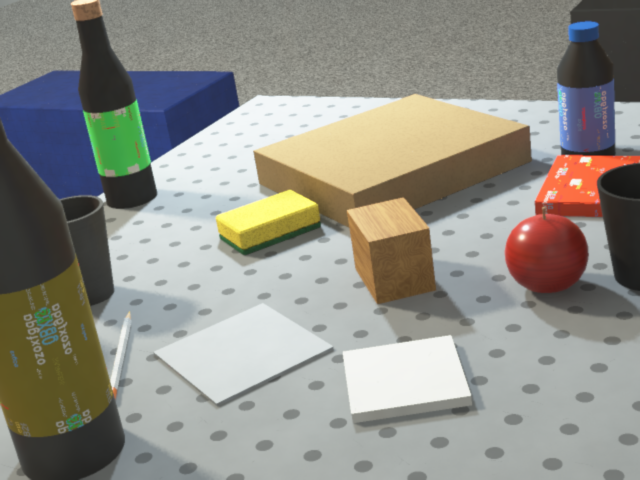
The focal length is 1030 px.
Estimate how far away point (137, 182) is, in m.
1.164
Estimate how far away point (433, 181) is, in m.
1.054
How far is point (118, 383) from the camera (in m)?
0.818
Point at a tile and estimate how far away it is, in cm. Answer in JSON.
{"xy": [242, 353], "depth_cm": 83.4}
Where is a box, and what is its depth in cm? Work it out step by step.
Position in the image: (394, 156)
Endpoints: (296, 192), (506, 119)
Size in the image = sqrt((506 - 296)**2 + (192 - 119)**2) = 222 px
Physical size ~ 24.6 cm
Distance = focal length * physical size / size in the image = 1030 * 24.6 / 222 = 114.1 cm
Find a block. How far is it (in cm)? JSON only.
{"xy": [392, 250], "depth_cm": 86.5}
